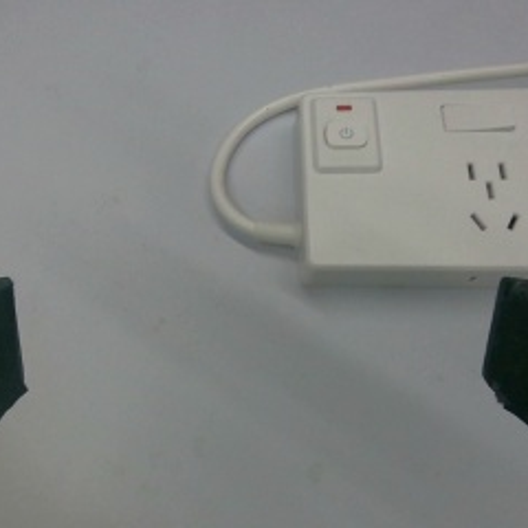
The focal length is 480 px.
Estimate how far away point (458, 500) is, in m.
0.185
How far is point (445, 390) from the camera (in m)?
0.199
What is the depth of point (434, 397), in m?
0.198
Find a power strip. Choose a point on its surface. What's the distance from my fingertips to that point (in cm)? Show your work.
Where the fingertips would meet: pixel (243, 291), depth ≈ 11.2 cm
Power strip: pixel (469, 185), depth ≈ 20.0 cm
Forward = object depth - fingertip depth = 20.0 - 11.2 = 8.8 cm
Right of the fingertips ≈ 10.2 cm
Down from the fingertips ≈ -3.9 cm
Distance = √(forward² + right² + down²) = √(8.8² + 10.2² + (-3.9)²) = 14.0 cm
